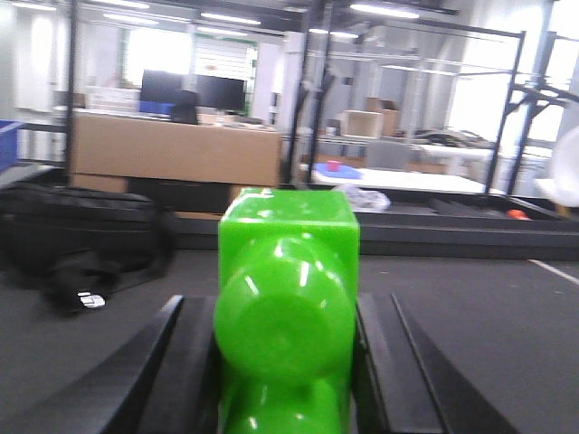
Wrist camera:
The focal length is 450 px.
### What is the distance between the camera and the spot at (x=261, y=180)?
101.8 cm

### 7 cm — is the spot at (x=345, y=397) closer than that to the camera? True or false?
False

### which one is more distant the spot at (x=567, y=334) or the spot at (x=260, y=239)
The spot at (x=567, y=334)

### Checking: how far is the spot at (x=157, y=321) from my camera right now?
10.2 cm

